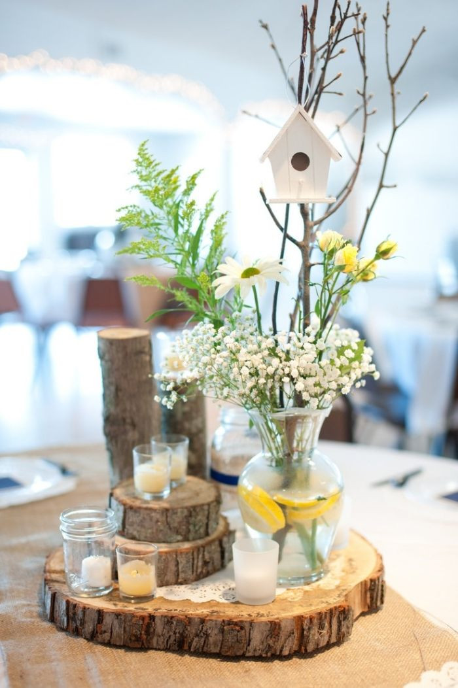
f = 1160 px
Q1. Quick one: depth of the mason jar at (x=232, y=451)? [feet] A rough figure will do. Number only.
A1. 5

Q2. Verify: width of the green foliage sprig at (x=178, y=239) > 0.3 ft?
A2. yes

Q3. In the real world, how long is the tree stump slice at (x=231, y=620)? [feet] A rough figure will do. Number only.
A3. 1

